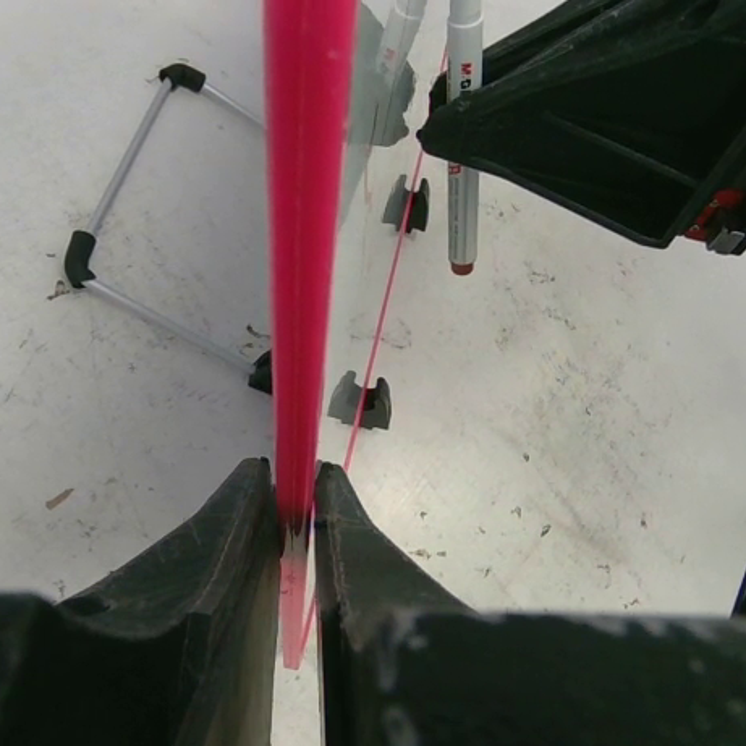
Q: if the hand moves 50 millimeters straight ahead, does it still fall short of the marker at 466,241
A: Yes
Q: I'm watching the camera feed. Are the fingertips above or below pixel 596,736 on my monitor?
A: Above
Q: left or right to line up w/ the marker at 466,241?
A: Right
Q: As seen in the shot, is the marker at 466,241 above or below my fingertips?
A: Above
